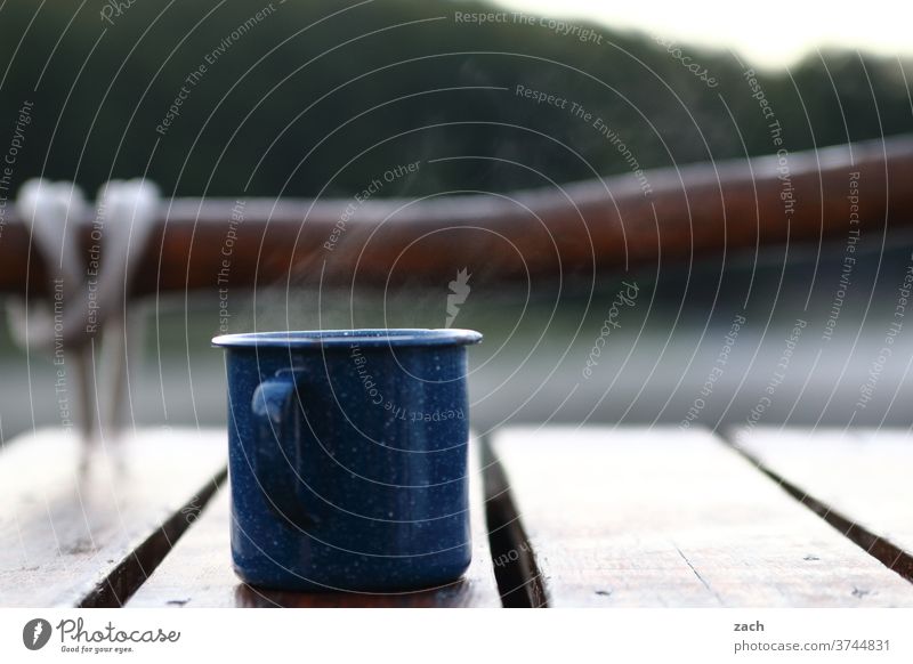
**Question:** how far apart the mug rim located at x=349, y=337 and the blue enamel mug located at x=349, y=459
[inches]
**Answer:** I get 2.1 inches.

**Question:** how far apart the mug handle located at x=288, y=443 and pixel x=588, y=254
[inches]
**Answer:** I get 12.0 inches.

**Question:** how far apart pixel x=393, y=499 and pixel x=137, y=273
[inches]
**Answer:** I get 11.7 inches.

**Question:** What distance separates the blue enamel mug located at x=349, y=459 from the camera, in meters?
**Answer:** About 0.515 meters.

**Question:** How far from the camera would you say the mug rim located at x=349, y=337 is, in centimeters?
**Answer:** Roughly 55.4 centimeters.

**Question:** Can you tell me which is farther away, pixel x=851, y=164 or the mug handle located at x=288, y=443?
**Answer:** Pixel x=851, y=164.

